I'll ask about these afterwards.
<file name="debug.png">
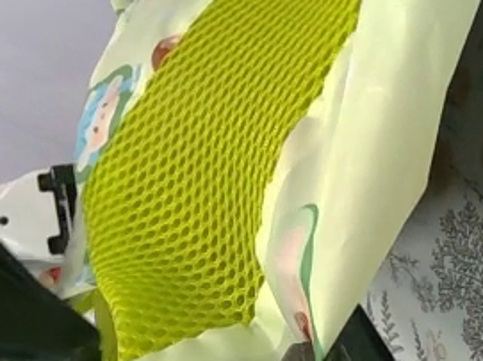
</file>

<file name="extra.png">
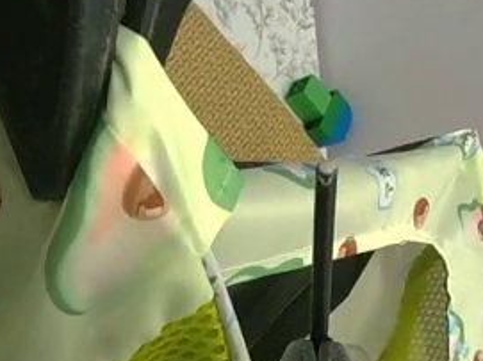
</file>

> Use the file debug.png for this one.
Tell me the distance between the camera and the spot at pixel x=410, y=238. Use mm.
343 millimetres
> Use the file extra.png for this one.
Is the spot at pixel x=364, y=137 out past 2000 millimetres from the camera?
no
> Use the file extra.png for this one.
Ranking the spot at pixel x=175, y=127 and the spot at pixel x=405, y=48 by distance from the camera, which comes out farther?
the spot at pixel x=405, y=48
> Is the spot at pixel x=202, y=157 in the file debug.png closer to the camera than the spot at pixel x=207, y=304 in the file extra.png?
no
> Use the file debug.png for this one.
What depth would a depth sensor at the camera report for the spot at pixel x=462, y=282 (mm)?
303 millimetres
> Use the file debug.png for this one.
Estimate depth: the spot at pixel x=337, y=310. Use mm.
130 millimetres
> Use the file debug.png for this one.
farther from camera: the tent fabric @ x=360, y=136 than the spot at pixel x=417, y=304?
no
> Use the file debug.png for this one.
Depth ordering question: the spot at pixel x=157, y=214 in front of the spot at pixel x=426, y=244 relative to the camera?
yes
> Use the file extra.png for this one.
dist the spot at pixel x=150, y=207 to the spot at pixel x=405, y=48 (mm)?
700 millimetres
